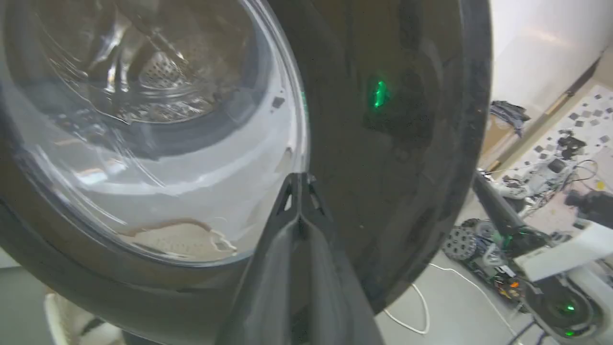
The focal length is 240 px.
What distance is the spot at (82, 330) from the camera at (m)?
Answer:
0.373 m
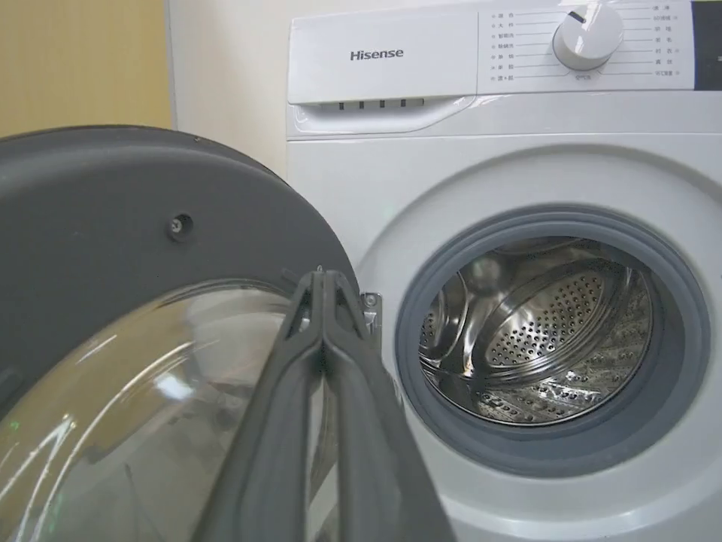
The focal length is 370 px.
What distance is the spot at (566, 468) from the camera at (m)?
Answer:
0.475 m
